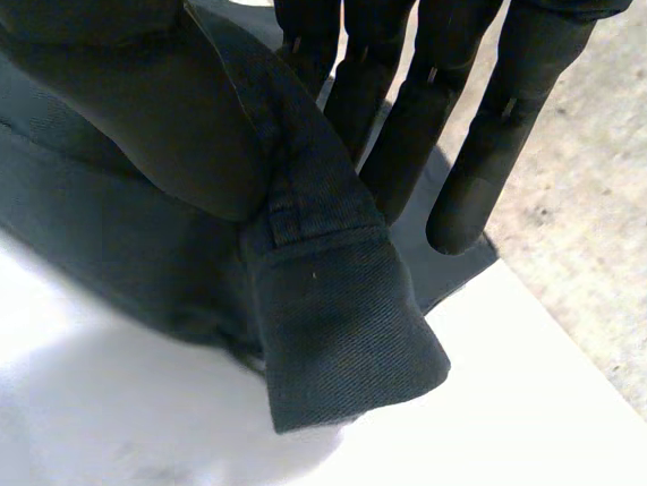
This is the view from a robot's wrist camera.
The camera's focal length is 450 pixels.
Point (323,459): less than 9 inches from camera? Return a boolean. True
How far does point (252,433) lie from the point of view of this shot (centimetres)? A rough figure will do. 16 centimetres or so.
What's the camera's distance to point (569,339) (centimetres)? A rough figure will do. 54 centimetres from the camera.
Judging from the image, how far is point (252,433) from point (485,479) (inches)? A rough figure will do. Looks like 6 inches.
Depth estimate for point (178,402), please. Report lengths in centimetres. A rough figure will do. The depth is 15 centimetres.
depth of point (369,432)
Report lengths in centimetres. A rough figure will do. I'd say 20 centimetres.
